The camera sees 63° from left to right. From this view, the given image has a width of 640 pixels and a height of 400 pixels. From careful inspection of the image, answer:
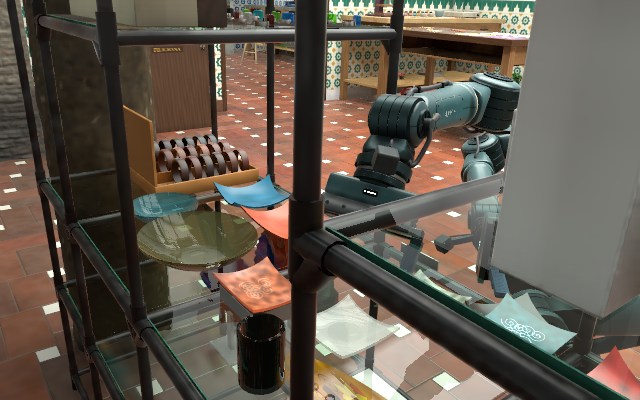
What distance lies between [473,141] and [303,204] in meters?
0.97

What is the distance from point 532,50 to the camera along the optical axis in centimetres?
23.3

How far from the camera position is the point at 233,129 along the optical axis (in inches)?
165.46

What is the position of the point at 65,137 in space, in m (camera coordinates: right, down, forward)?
(-0.639, -0.157, 1.307)

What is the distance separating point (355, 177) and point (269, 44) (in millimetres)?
603

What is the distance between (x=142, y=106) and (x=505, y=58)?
2.80 meters

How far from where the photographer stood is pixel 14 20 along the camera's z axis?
3.515ft

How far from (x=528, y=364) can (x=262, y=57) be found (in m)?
9.39

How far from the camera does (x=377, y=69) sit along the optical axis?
19.083 feet

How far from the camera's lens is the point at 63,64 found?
1.24 meters

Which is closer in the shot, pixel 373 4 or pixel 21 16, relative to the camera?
pixel 21 16

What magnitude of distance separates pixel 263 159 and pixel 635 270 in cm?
327.8

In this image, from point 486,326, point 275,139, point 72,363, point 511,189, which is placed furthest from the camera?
point 275,139

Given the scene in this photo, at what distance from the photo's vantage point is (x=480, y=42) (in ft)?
11.73

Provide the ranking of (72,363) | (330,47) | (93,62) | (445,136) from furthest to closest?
(330,47)
(445,136)
(72,363)
(93,62)

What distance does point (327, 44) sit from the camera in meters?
5.30

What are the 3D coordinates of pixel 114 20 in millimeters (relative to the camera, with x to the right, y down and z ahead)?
(-223, -195, 564)

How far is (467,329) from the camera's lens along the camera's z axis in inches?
8.88

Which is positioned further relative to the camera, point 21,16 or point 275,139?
point 275,139

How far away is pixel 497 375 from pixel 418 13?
6.08 m

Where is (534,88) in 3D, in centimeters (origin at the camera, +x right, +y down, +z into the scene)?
(9.7, -5.0, 23.5)

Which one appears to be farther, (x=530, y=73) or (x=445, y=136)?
(x=445, y=136)

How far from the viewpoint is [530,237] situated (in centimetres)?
25.2
